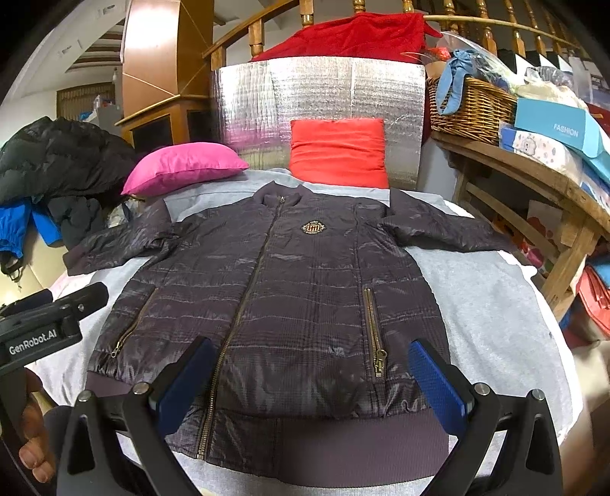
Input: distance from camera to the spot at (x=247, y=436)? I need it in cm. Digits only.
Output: 18.4
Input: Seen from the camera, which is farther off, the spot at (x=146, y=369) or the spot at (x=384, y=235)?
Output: spot at (x=384, y=235)
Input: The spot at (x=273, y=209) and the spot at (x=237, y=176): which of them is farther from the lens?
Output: spot at (x=237, y=176)
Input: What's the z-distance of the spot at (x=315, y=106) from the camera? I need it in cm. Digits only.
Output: 91.9
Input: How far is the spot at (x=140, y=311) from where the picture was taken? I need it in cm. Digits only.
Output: 29.2
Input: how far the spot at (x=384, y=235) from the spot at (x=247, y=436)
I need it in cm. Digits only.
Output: 38.9
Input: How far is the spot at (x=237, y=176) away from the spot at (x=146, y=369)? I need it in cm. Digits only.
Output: 67.0
